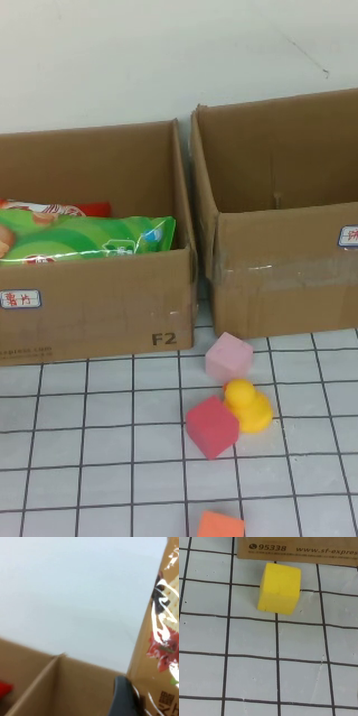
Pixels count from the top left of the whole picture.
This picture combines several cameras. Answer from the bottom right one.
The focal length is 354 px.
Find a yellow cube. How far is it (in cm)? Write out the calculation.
Location: (279, 587)
Endpoints: (276, 613), (284, 565)
Size in pixels = sqrt((284 - 276)^2 + (613 - 565)^2) = 49 px
Actual size: about 5.0 cm
Depth = focal length * actual size / size in pixels = 354 * 5.0 / 49 = 36.1 cm
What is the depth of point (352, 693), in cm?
32.9
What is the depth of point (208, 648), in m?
0.335
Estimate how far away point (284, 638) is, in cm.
35.2
